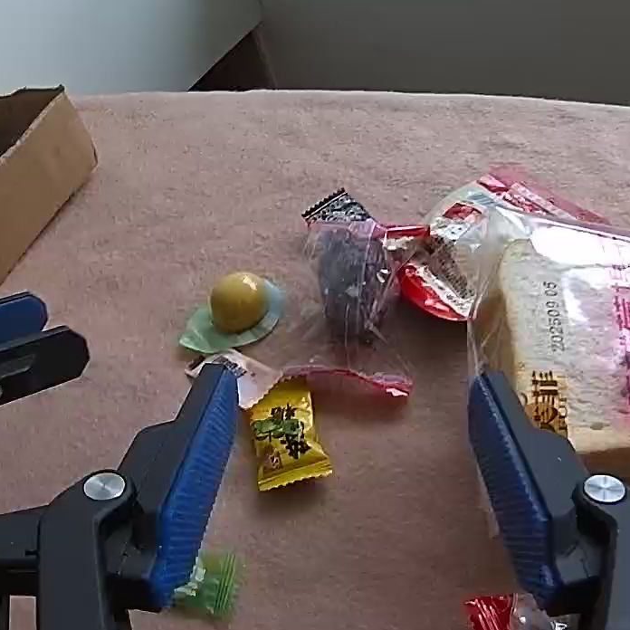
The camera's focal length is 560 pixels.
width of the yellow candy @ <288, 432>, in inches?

1.0

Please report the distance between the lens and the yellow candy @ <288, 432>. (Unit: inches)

7.8

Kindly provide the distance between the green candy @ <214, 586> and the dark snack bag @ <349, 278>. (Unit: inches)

5.1

